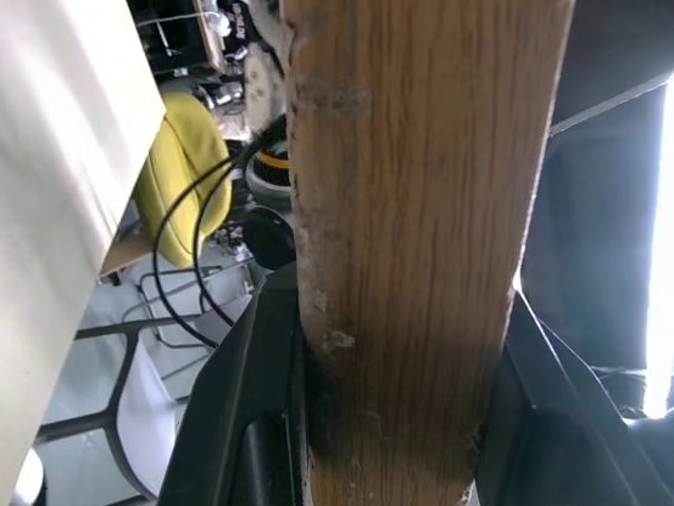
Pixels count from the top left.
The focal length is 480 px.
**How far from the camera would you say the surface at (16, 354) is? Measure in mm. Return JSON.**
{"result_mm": 233}

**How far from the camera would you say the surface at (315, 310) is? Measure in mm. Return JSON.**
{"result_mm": 62}

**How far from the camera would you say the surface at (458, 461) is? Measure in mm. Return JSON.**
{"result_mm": 73}

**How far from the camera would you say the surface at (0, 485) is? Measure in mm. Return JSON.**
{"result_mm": 204}

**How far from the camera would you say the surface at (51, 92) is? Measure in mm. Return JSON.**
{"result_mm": 326}

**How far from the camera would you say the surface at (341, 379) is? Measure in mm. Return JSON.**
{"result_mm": 67}

